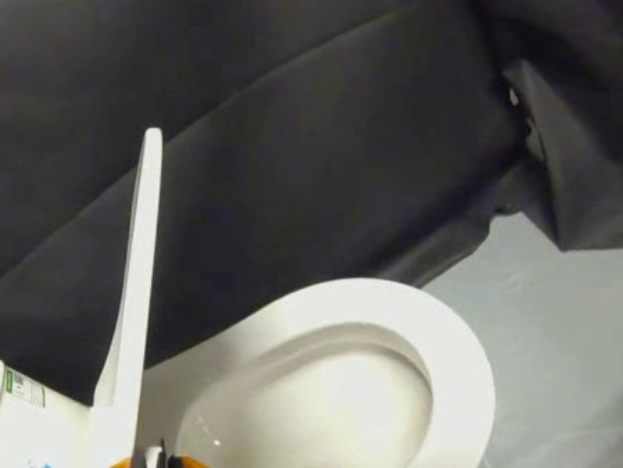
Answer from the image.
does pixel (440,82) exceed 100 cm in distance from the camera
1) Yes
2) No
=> 2
